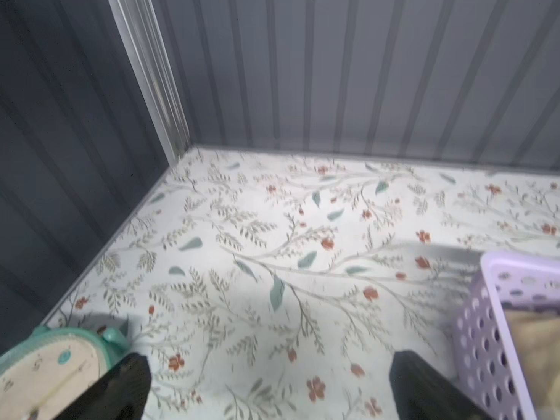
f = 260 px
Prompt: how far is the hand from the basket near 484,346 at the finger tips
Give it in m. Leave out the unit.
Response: 0.177

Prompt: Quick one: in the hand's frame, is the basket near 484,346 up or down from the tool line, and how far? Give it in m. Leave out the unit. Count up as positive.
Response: -0.068

